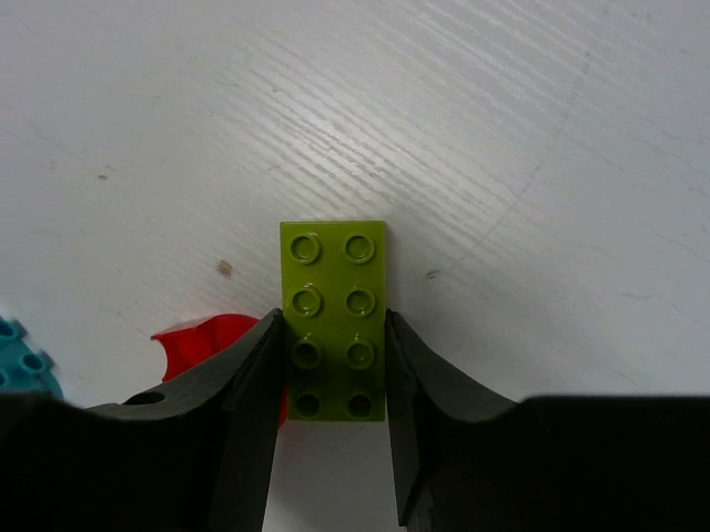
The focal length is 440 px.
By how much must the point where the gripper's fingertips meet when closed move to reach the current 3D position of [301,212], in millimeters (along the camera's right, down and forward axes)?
(-13, -38, 2)

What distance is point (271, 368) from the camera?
114 mm

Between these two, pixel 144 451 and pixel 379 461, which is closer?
pixel 144 451

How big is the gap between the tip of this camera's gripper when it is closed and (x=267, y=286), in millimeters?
28

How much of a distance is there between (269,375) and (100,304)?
0.293 feet

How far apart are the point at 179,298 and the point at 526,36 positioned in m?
0.149

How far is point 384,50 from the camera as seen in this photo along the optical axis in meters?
0.144

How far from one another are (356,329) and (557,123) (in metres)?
0.095

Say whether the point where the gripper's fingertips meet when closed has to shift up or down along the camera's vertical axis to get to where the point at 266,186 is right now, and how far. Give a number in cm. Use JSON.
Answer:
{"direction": "up", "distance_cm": 4.6}

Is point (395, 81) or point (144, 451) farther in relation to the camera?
point (395, 81)

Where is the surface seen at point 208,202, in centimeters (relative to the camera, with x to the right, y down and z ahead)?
(-5.2, -2.5, 15.4)

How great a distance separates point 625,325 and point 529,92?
0.281 feet

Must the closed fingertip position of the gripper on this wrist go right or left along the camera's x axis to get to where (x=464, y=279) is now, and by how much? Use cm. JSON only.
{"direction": "right", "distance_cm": 4.4}

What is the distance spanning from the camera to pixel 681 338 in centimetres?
14.7

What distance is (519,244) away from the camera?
0.148m

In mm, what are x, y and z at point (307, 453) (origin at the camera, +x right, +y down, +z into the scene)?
(-18, 68, 161)

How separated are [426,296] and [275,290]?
0.053 metres

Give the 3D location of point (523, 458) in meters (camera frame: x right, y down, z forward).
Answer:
(0.014, 0.016, 0.036)

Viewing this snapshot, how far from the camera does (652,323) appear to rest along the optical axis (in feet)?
0.484

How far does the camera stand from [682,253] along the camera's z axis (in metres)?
0.144

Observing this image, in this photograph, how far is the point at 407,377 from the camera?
91 millimetres

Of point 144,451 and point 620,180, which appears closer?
point 144,451

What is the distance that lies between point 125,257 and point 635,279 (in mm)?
180

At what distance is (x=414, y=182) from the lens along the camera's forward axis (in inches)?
5.83

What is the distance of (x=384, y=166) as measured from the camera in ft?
0.486
